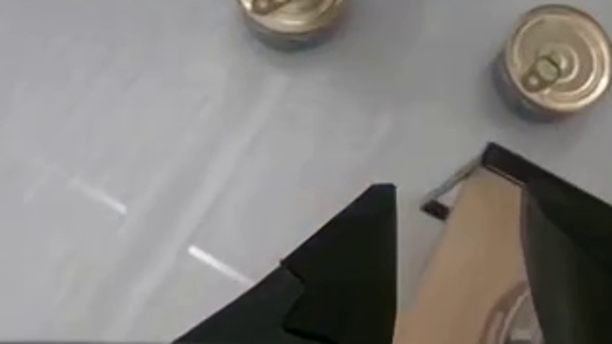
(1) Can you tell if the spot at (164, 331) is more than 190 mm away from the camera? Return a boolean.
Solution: True
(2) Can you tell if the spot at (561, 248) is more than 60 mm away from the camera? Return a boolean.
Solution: True
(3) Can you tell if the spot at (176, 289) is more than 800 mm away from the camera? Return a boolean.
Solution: False
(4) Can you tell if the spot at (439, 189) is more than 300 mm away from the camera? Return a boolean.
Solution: True
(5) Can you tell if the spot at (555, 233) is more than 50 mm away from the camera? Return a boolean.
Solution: True
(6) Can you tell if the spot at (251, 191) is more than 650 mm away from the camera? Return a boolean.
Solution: False
